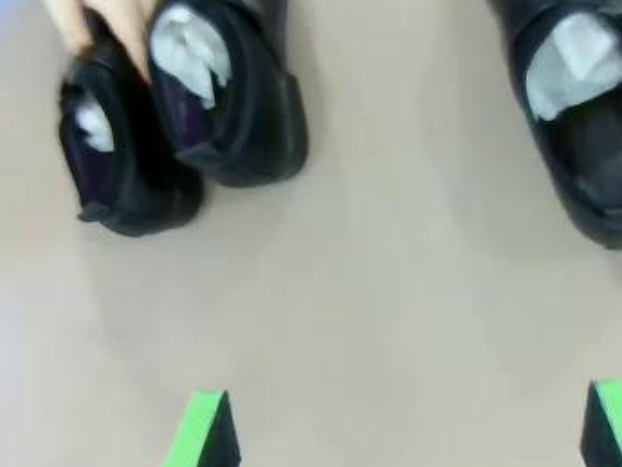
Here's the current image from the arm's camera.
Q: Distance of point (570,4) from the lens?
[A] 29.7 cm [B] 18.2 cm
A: A
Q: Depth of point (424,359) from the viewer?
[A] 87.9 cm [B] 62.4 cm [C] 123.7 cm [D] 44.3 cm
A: D
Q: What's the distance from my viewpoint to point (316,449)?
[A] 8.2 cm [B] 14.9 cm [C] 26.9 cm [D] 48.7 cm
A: D
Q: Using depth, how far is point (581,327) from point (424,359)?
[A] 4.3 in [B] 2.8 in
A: A
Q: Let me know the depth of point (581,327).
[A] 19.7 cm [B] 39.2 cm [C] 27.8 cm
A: B
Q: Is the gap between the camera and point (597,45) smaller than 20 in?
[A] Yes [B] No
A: A
